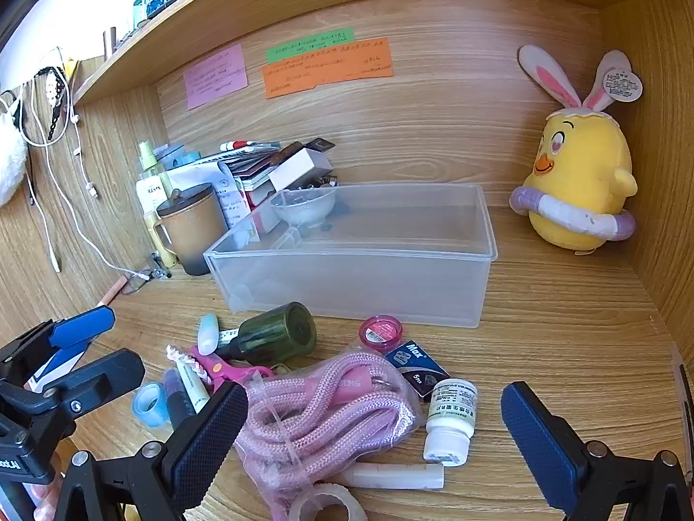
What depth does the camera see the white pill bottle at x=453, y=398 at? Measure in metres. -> 0.166m
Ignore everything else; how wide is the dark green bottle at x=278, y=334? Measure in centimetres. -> 4.0cm
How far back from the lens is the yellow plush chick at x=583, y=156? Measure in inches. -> 8.9in
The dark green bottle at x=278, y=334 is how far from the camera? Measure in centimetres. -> 20.8cm
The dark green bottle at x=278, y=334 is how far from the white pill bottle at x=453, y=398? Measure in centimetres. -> 12.8cm
